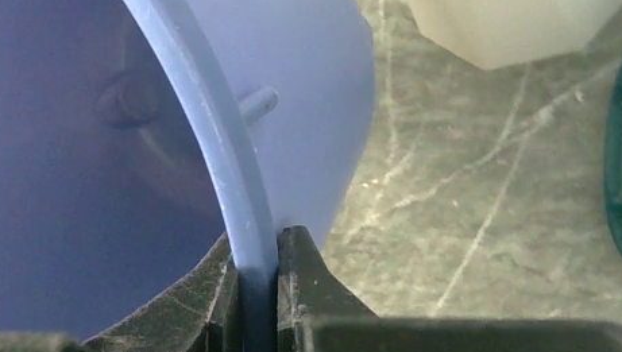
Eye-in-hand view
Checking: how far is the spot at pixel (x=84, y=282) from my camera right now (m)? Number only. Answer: 0.213
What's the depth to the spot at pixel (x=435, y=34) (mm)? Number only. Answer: 579
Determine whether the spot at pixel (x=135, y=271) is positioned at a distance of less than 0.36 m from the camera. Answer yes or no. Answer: Yes
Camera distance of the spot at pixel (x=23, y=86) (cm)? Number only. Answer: 20.5
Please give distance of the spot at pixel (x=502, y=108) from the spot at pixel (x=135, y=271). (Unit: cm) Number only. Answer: 41.6
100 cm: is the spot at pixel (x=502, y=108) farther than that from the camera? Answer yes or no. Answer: No
